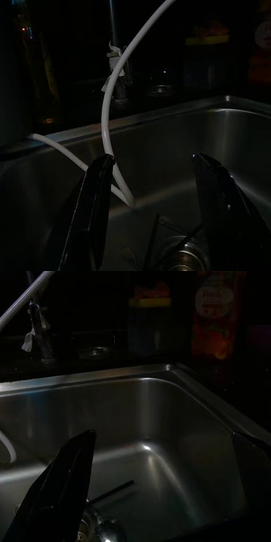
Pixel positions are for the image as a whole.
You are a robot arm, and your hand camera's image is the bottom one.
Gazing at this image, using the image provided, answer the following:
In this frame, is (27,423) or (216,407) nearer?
(216,407)

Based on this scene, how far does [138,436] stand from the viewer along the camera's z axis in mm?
534

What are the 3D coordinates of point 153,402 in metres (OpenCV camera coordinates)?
(0.038, -0.008, 0.499)

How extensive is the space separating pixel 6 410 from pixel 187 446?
1.135ft

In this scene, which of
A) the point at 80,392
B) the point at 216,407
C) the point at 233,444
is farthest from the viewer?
the point at 80,392

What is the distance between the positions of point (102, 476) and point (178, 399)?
22.2 centimetres

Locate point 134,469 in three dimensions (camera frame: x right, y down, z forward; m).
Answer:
(-0.004, 0.134, 0.496)

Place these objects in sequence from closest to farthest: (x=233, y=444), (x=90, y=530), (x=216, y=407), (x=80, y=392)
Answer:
(x=233, y=444), (x=216, y=407), (x=90, y=530), (x=80, y=392)

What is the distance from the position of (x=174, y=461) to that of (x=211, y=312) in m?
0.307

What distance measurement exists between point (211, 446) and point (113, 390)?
224 mm

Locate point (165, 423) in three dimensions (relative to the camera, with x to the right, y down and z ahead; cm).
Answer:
(6.4, 3.5, 49.7)

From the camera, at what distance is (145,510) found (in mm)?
423

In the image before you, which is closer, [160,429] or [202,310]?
[202,310]

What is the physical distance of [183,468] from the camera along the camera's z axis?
45.7 cm

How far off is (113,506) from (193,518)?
0.480ft

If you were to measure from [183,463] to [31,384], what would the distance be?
1.091 feet

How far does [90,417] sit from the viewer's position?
48.9 cm

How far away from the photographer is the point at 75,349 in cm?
53.2

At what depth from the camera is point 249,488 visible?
0.094 metres

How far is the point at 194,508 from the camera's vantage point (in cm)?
39.6

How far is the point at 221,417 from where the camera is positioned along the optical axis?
331 millimetres

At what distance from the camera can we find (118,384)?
476mm

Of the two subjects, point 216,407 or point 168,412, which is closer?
point 216,407
